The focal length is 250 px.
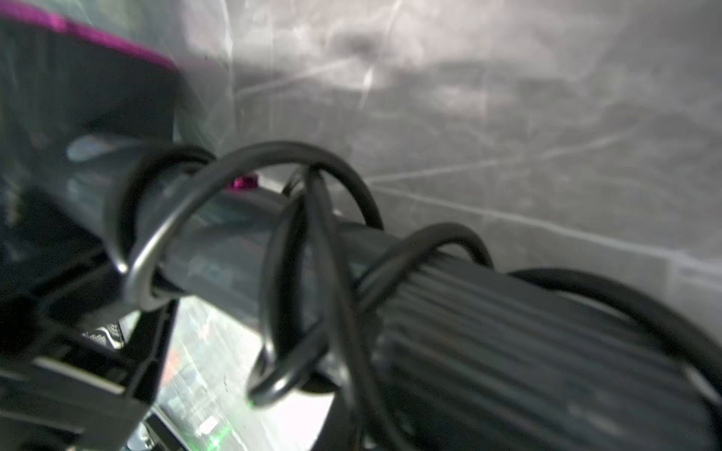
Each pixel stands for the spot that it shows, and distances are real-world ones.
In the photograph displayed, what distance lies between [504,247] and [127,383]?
146 millimetres

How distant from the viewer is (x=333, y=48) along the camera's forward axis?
0.076 m

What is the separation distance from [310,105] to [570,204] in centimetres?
7.9

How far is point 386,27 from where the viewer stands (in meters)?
0.067

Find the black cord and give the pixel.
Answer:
(281, 273)

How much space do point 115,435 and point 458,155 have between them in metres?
0.151

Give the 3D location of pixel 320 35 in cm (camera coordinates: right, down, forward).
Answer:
(-1.6, -5.2, 7.7)

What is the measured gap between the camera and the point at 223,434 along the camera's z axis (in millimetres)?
220

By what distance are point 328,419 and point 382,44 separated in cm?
8.7

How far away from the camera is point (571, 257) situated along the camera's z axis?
6.2 cm

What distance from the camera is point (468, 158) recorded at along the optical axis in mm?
67

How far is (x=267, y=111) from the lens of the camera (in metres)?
0.096

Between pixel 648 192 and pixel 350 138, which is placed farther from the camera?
pixel 350 138

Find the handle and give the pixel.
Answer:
[219,250]

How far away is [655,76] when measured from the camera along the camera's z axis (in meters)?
0.047

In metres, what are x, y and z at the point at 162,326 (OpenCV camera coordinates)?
(-0.095, 0.045, 0.114)

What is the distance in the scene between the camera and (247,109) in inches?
3.97

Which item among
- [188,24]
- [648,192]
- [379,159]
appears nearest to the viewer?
[648,192]

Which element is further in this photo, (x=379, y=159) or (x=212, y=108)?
(x=212, y=108)
